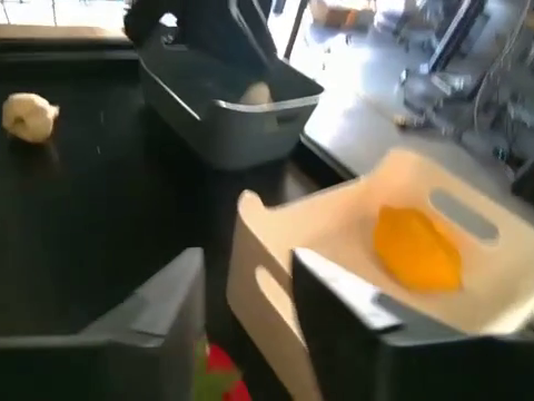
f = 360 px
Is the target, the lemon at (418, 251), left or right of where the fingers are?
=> right
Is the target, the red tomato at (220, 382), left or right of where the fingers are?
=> left
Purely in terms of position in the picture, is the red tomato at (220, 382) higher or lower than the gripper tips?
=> lower
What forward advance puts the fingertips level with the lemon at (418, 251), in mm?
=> 139
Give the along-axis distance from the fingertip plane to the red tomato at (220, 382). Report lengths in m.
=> 0.021
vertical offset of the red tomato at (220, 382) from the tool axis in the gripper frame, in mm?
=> down by 71
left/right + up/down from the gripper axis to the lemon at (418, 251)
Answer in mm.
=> right by 135 / down by 72
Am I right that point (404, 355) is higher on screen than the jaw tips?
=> no
